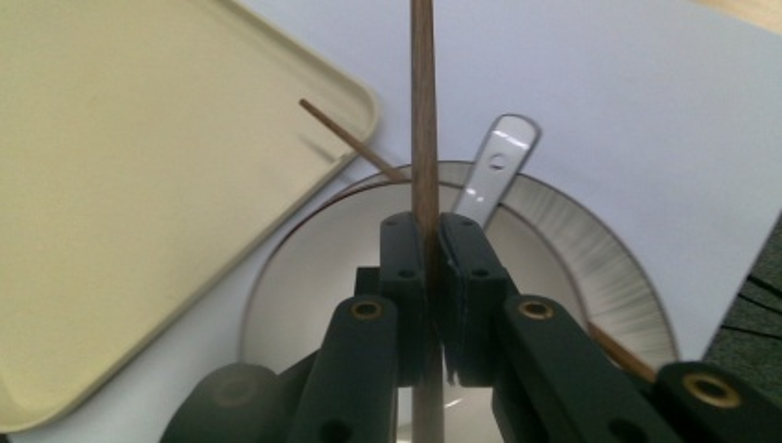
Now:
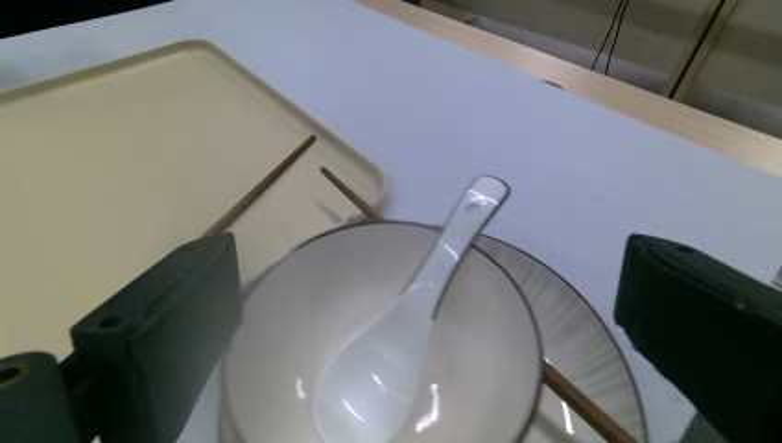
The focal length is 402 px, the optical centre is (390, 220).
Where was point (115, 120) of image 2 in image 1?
[36, 55]
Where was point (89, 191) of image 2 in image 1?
[33, 153]
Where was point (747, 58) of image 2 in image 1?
out of view
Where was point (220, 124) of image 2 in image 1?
[168, 48]
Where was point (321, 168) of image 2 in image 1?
[301, 101]
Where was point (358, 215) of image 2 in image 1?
[350, 152]
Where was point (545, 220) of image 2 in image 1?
[557, 134]
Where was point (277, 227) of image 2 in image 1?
[263, 176]
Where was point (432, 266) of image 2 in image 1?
hidden
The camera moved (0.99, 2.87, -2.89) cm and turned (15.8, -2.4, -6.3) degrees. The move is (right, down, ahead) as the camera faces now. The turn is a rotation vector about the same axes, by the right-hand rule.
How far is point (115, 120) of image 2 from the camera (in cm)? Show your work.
Same point in image 1: (36, 55)
Lens distortion: small
Corrected for the turn = (36, 55) rotated by (-15.8, 2.4, 6.3) degrees = (103, 145)
Shift in y = 145 - 120 = 25 px
Pixels from centre = 145 - 220 = -75 px
Depth = (focal length * move down - pixels from centre * move ahead) / shift = (402 * 2.87 - (-75) * (-2.89)) / 25 = (1153.74 - 216.75) / 25 = 936.99 / 25 = 37.5 cm
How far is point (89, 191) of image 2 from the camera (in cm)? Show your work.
Same point in image 1: (33, 153)
Lens distortion: small
Corrected for the turn = (33, 153) rotated by (-15.8, 2.4, 6.3) degrees = (72, 229)
Shift in y = 229 - 191 = 38 px
Pixels from centre = 229 - 220 = 9 px
Depth = (focal length * move down - pixels from centre * move ahead) / shift = (402 * 2.87 - 9 * (-2.89)) / 38 = (1153.74 - (-26.01)) / 38 = 1179.75 / 38 = 31.0 cm
